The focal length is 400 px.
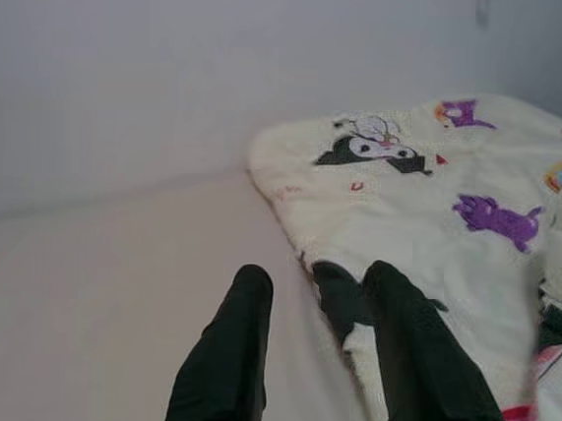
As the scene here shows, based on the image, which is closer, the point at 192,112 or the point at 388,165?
the point at 388,165

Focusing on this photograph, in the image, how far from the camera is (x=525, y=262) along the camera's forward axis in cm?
42.3

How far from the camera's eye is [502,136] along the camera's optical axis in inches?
29.13

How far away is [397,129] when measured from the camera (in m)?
0.789

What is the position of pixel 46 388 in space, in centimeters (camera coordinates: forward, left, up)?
(40.9, 24.0, -18.2)

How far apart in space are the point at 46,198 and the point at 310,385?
27.38 inches

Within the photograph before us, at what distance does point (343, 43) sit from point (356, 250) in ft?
1.694

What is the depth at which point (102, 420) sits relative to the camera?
1.201 ft

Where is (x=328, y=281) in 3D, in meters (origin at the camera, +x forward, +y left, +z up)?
(0.427, -0.051, -0.077)

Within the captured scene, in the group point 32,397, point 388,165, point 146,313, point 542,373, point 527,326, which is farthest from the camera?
point 388,165

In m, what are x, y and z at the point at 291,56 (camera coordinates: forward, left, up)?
(0.796, -0.022, 0.304)

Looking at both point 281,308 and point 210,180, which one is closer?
point 281,308

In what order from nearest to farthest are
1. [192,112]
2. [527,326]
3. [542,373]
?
[542,373], [527,326], [192,112]

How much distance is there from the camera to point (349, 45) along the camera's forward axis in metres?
0.807

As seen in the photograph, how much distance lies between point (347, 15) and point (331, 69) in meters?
0.105

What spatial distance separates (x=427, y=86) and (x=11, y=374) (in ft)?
2.858

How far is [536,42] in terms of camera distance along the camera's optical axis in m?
0.878

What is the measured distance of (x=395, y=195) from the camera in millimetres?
564

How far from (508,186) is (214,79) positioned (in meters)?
0.552

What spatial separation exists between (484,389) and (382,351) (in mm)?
24

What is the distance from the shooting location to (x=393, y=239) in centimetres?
46.6

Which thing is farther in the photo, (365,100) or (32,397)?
(365,100)

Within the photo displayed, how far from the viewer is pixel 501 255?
435 mm
